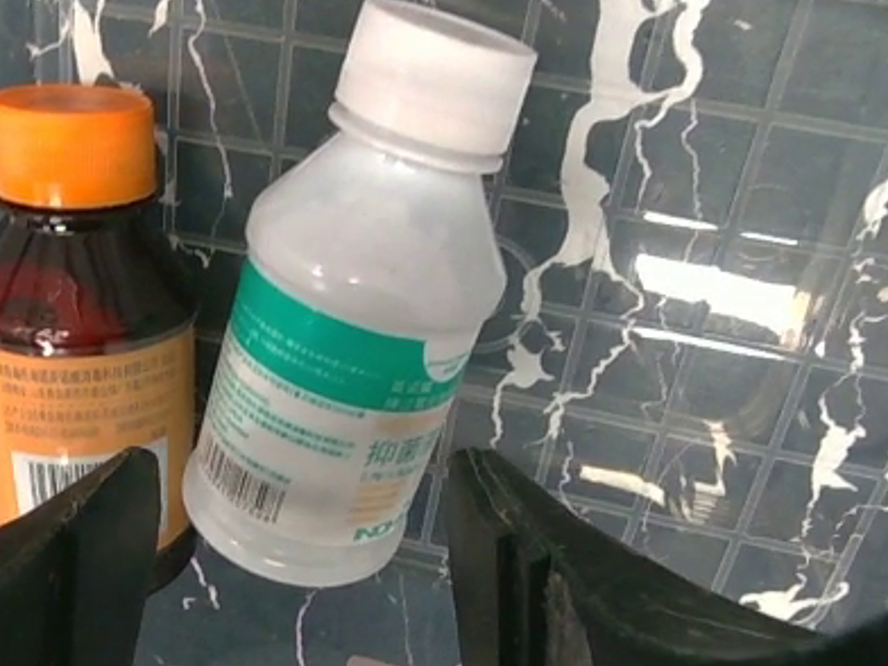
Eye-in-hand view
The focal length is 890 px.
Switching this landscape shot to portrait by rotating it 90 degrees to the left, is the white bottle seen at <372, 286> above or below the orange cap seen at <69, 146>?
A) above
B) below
A
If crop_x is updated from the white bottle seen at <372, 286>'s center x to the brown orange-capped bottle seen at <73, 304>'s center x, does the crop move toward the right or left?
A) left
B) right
A
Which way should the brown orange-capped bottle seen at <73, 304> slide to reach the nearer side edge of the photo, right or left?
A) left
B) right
A
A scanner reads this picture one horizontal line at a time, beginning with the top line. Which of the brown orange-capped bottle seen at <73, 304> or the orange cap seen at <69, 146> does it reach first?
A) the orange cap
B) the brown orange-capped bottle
A
